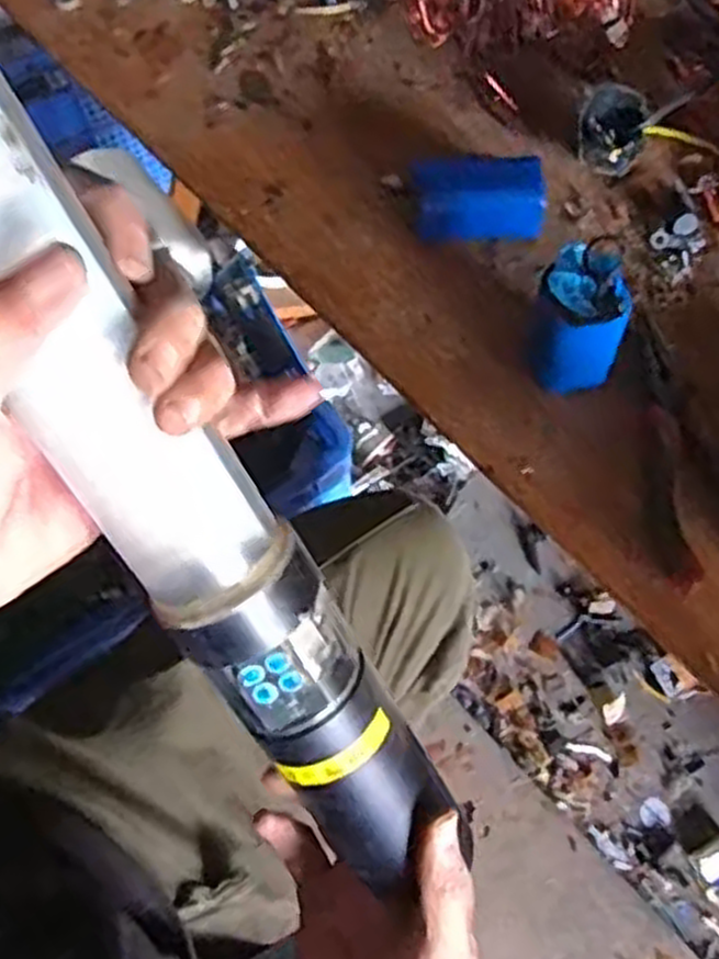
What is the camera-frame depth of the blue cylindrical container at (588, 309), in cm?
42.0
